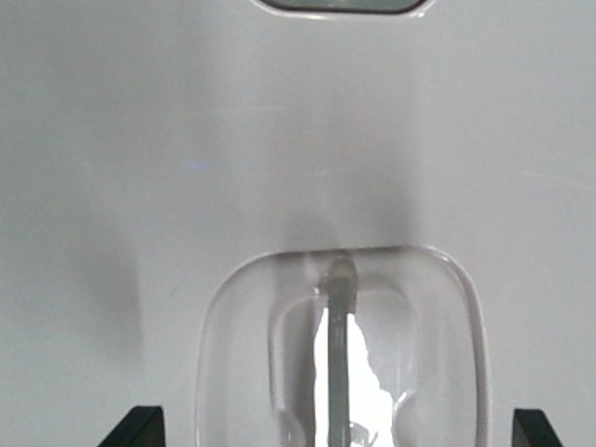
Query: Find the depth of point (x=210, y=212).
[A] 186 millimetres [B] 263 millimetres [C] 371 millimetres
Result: [A] 186 millimetres
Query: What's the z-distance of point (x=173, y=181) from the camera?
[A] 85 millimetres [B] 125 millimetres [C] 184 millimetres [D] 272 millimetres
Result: [C] 184 millimetres
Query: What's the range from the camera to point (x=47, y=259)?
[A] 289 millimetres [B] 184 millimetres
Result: [B] 184 millimetres
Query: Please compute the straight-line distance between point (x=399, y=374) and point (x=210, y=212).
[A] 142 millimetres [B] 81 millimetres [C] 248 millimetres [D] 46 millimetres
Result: [B] 81 millimetres
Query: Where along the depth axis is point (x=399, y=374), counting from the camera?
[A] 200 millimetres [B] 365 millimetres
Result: [A] 200 millimetres
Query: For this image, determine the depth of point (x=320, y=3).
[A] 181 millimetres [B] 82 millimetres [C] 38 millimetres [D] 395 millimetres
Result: [A] 181 millimetres
